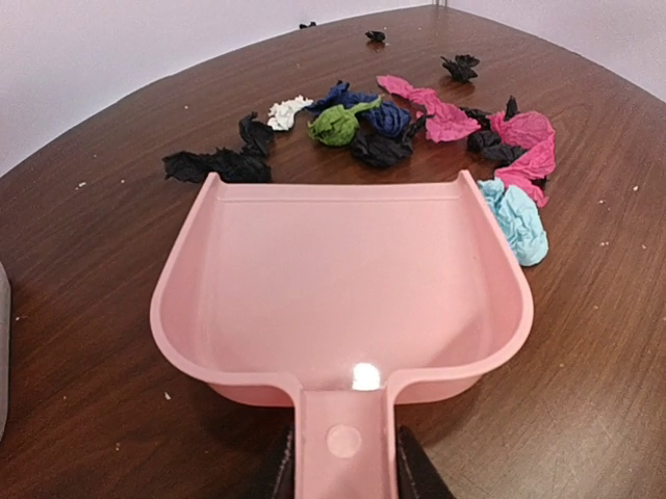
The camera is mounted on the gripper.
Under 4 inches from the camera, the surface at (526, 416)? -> No
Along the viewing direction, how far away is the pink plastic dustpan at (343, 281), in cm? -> ~15.5 centimetres
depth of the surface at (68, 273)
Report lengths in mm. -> ~200 millimetres
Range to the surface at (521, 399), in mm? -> ~143 millimetres
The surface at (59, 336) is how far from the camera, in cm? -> ~16.9 centimetres
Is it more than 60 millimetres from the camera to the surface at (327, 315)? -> Yes
